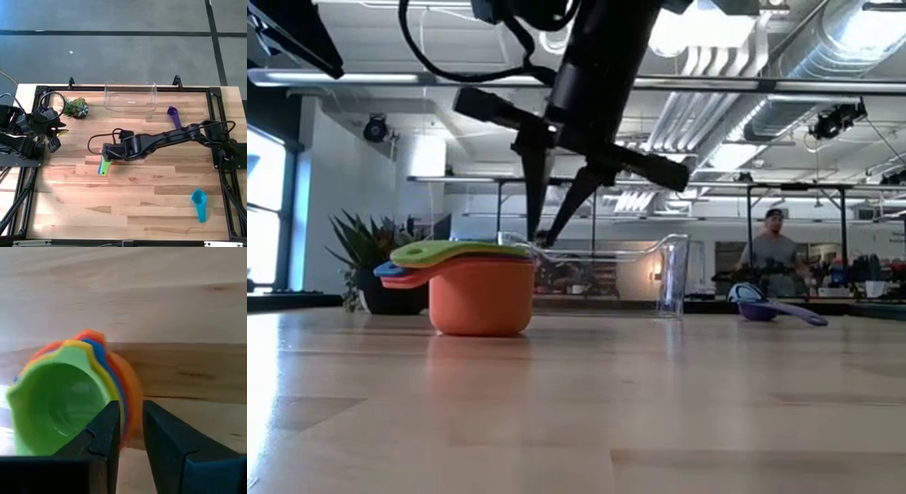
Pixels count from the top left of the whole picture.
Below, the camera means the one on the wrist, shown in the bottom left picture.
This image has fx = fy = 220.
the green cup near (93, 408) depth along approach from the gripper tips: 0.05 metres.
